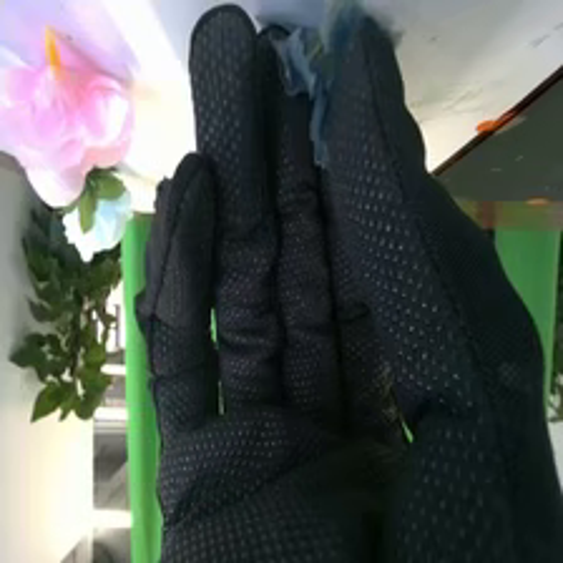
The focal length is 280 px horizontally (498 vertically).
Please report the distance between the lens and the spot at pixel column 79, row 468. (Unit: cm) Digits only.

311.5

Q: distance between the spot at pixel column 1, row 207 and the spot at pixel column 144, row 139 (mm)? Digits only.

3195

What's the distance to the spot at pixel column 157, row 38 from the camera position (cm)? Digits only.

10.2

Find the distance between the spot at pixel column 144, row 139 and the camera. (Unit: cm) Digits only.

17.0

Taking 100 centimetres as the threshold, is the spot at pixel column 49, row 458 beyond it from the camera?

Yes.

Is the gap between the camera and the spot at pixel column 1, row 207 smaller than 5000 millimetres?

Yes.

